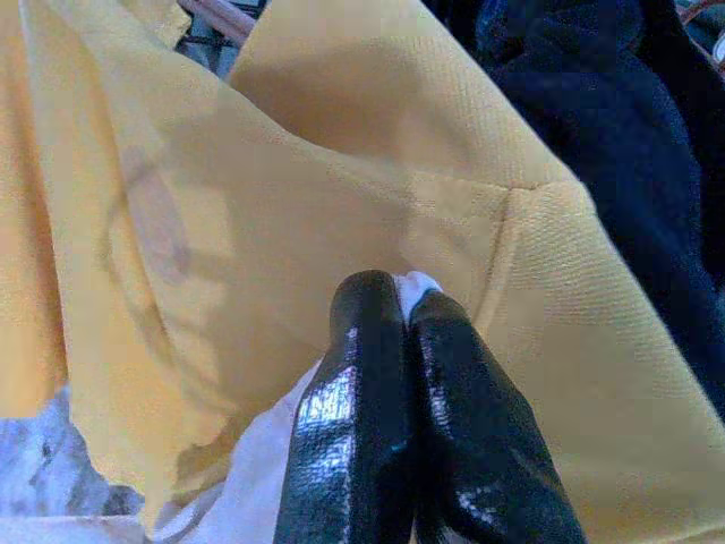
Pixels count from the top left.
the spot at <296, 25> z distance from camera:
11.2 centimeters
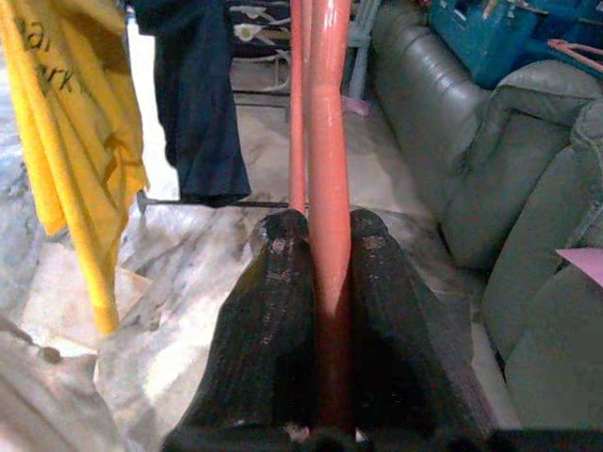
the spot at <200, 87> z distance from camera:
50.2 centimeters
